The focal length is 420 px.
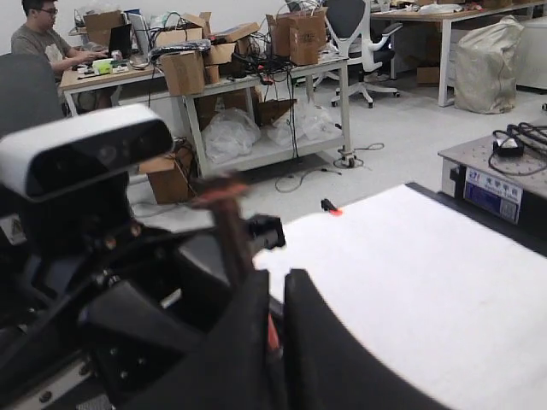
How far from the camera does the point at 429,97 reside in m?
4.150

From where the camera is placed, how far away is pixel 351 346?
8.2cm

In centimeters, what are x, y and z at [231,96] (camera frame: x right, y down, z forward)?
(-32.5, -63.8, 296.4)

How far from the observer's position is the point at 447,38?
12.271ft

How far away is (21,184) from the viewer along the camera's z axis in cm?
15.7

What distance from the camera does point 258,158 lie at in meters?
2.823

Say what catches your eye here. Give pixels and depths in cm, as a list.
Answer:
- bolt (229, 231): 13.0 cm

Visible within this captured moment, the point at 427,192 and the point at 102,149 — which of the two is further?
the point at 427,192

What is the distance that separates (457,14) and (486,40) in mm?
407

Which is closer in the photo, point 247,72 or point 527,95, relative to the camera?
point 247,72

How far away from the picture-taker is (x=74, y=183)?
0.167 m

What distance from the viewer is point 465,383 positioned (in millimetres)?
449

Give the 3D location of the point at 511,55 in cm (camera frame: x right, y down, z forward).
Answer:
(188.6, -104.0, 336.2)

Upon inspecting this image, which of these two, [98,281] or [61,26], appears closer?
[98,281]

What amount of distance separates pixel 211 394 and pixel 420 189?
84.3 cm

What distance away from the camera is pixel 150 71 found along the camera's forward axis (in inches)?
108.90

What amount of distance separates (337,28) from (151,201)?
2.346 m

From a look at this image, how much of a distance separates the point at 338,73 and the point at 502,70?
60.34 inches
